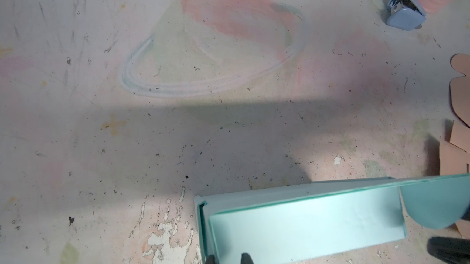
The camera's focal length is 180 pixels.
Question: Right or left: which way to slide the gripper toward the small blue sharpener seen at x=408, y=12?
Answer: right

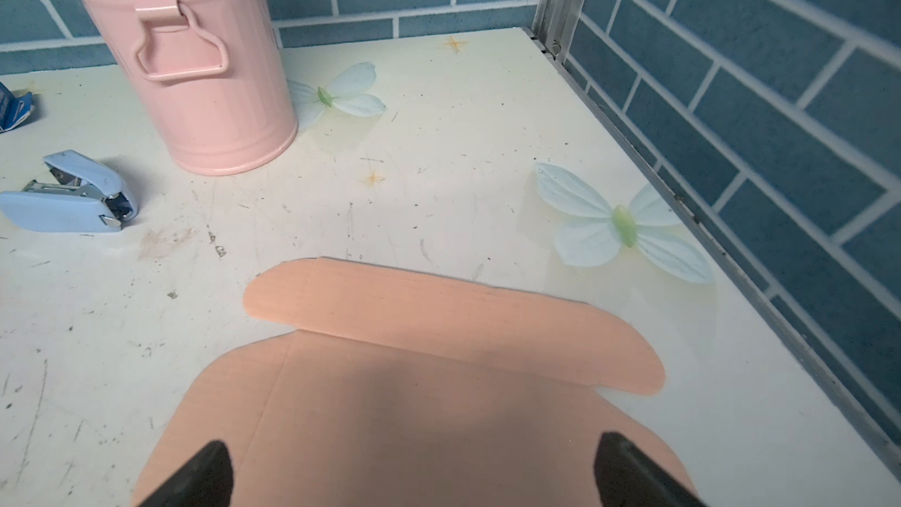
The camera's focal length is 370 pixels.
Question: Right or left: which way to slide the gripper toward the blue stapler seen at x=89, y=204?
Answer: left

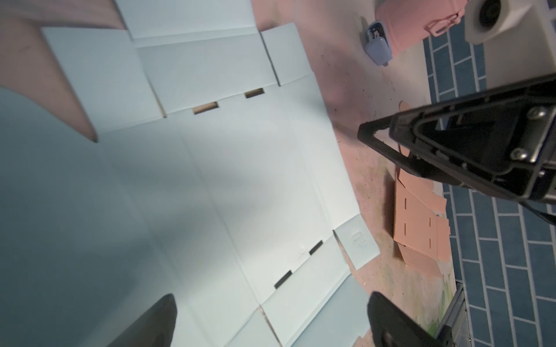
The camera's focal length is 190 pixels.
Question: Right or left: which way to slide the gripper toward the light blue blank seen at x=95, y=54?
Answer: left

